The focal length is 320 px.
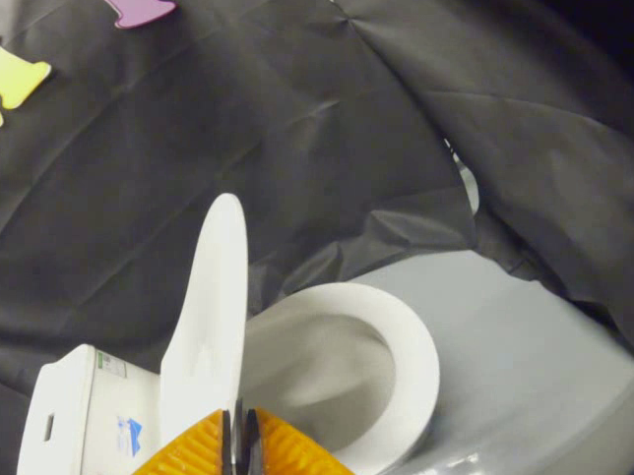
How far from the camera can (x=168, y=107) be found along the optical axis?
511 mm

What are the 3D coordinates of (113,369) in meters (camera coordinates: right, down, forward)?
(-0.339, 0.252, 0.412)

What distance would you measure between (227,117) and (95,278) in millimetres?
538

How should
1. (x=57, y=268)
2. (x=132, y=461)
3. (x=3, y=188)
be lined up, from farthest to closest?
1. (x=57, y=268)
2. (x=3, y=188)
3. (x=132, y=461)

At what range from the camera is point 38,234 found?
0.51 metres

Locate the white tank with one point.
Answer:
[72, 425]

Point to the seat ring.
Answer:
(412, 361)

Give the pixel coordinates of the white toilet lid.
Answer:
(212, 307)

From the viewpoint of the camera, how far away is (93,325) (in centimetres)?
69.2

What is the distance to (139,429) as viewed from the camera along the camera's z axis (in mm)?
350

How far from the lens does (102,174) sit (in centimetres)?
52.3

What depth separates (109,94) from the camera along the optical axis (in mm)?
446

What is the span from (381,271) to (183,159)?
62.9 cm

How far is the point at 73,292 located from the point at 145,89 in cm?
60.2

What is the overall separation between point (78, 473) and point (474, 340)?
78.9 cm

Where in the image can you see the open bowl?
(323, 371)

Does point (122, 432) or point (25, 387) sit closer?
point (122, 432)

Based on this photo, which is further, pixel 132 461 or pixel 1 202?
pixel 1 202

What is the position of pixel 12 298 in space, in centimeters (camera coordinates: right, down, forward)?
(-80.4, 15.1, 54.0)

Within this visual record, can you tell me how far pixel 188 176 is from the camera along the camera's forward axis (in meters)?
0.61

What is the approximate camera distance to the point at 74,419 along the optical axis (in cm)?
26.4
